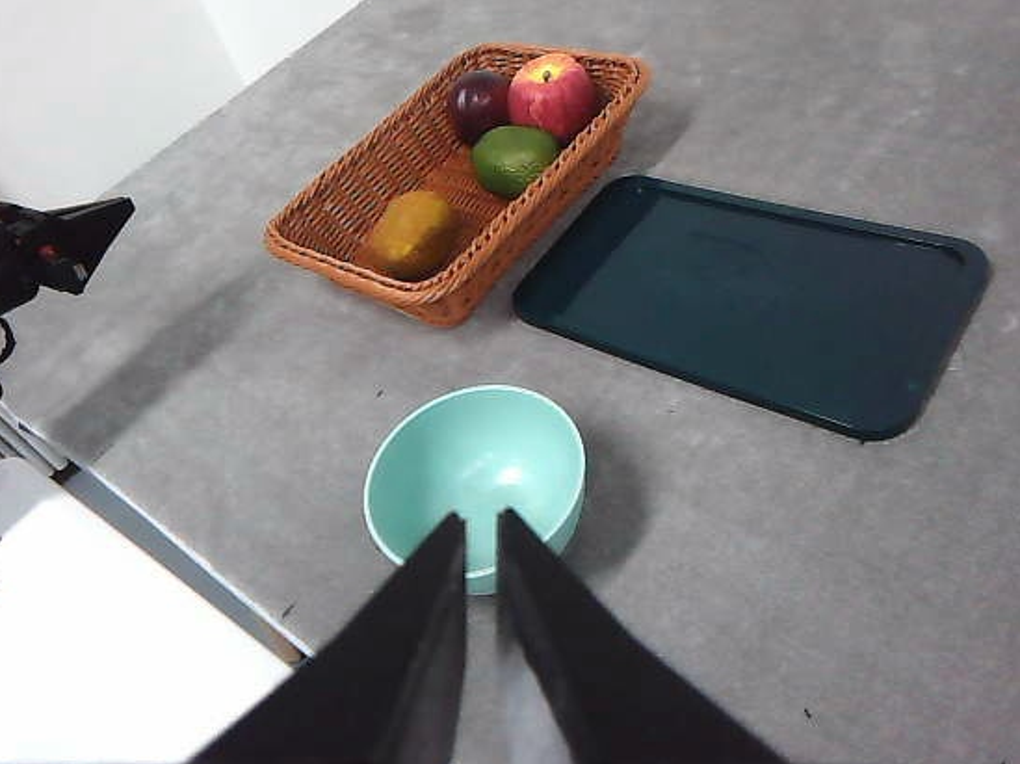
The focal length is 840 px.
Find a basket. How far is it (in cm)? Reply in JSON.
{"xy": [454, 175], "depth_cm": 71.5}
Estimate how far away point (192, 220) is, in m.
0.801
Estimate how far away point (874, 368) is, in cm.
47.6
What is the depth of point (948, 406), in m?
0.453
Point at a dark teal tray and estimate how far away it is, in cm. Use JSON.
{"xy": [753, 294], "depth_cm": 54.0}
